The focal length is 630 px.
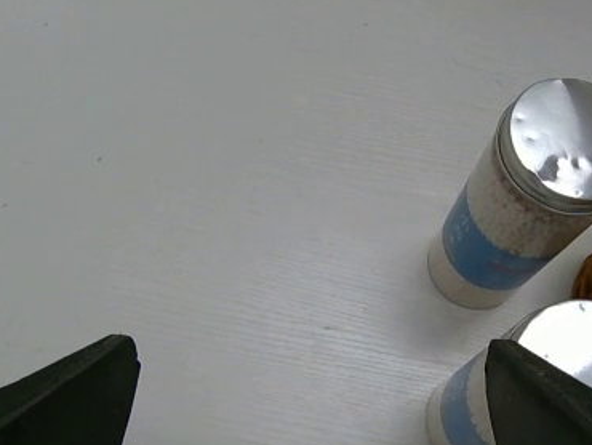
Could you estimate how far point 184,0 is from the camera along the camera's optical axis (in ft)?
1.54

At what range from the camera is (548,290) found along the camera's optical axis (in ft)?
1.25

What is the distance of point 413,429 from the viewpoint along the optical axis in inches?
13.51

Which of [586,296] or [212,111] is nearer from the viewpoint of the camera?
[586,296]

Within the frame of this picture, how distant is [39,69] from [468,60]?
11.67 inches

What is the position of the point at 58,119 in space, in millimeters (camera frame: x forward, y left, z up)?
(428, 156, 67)

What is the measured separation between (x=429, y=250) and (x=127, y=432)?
0.674 feet

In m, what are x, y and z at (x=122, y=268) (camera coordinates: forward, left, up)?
(0.384, 0.104, -0.028)

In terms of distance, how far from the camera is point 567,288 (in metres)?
0.38

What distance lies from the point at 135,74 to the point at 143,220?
0.11 meters

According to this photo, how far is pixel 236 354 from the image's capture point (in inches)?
14.22

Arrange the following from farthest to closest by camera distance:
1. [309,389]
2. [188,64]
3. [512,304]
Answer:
[188,64], [512,304], [309,389]

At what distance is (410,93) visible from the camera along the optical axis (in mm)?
439

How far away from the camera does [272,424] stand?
344 mm

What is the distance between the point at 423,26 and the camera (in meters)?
0.46

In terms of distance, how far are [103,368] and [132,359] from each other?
0.073 ft

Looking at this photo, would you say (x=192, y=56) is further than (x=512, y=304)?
Yes

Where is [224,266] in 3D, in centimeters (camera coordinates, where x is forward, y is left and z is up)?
(38.4, 4.3, -2.7)

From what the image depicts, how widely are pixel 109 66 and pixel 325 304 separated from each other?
0.734ft

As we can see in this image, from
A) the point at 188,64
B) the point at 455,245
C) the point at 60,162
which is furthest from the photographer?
the point at 188,64

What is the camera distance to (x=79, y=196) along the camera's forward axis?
404mm

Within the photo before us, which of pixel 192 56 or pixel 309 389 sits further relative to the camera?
pixel 192 56

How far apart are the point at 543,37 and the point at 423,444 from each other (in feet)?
1.01
